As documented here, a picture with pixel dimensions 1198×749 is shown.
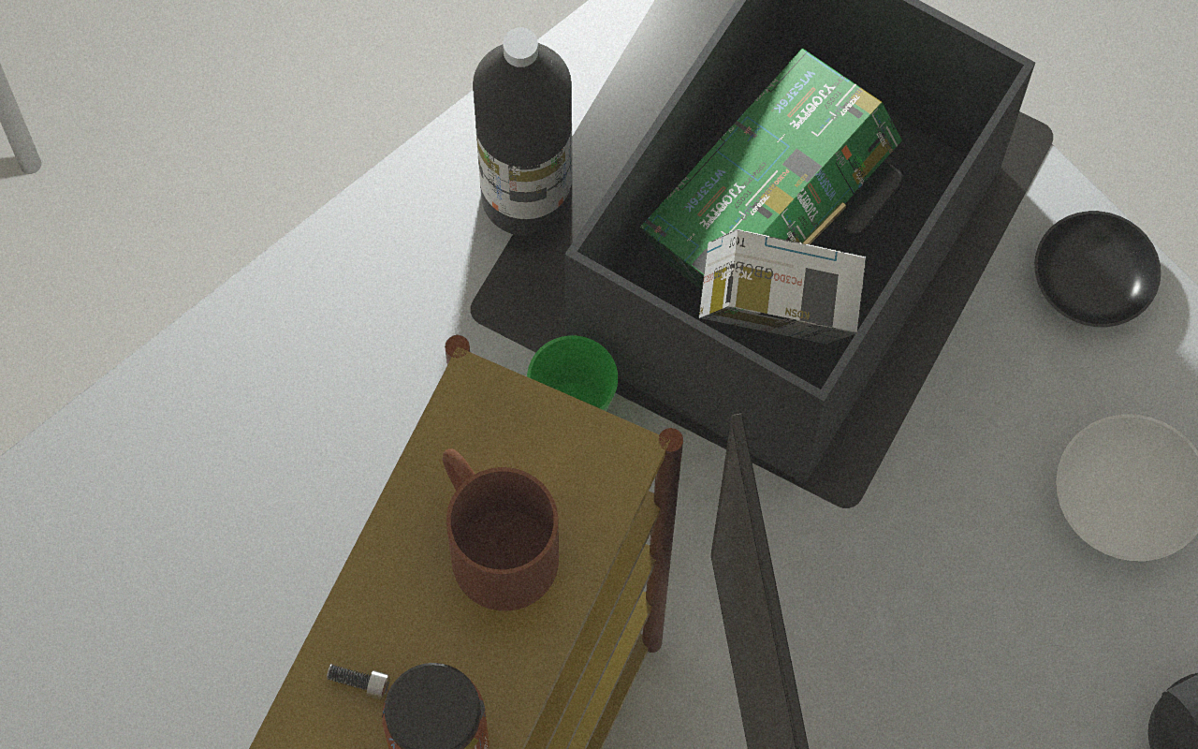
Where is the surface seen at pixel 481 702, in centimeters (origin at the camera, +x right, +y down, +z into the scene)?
(-7.8, 21.8, 185.8)

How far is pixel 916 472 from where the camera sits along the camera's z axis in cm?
259.5

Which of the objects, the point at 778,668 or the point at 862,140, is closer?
the point at 778,668

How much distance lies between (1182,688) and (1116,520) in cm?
22.3

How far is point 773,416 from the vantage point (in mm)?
2482

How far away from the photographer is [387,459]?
2.596 m

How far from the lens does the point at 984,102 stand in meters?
2.599

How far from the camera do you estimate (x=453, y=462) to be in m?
1.934

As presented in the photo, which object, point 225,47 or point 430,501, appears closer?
point 430,501

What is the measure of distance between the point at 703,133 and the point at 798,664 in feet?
1.686

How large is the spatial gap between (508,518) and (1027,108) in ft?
5.826

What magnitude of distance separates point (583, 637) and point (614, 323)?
0.469 metres

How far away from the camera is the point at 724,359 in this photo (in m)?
2.430

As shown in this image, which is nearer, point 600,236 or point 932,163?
point 600,236

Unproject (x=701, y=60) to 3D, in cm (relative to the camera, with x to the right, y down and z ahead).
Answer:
(9.2, -28.1, 249.9)

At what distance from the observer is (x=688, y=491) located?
2587mm

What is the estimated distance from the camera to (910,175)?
2.699m
